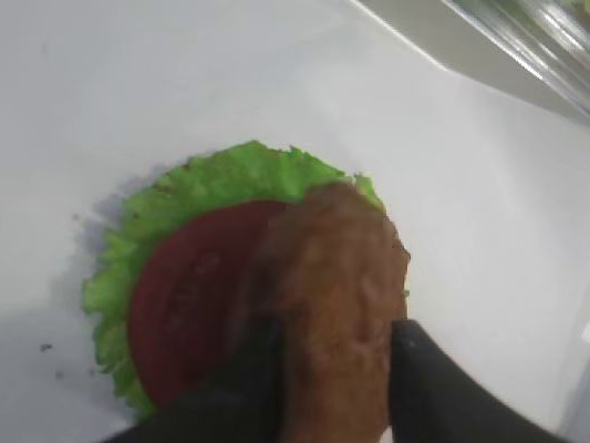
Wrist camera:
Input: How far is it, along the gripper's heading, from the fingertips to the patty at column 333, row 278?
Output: Close to 13 millimeters.
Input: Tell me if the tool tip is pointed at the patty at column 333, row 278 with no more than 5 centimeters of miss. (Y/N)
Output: Y
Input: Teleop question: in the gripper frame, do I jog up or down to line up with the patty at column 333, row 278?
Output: Go up.
